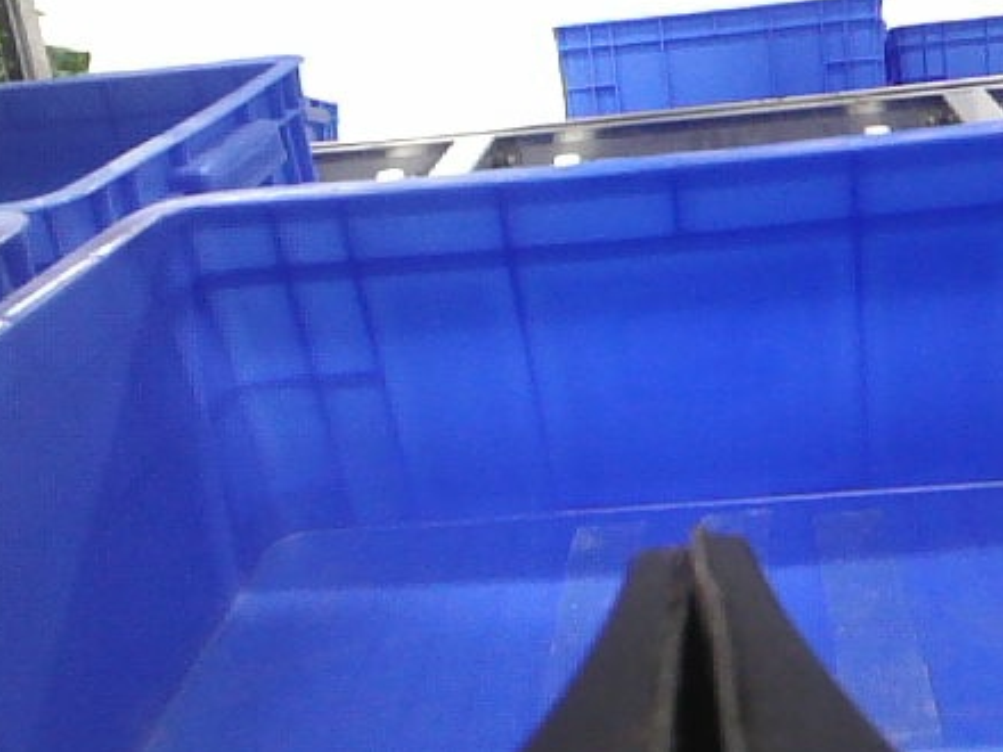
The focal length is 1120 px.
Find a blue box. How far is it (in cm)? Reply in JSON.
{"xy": [805, 48], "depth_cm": 148.2}
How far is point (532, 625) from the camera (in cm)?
44.6
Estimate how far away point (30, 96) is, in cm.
78.2
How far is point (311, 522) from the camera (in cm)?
50.8
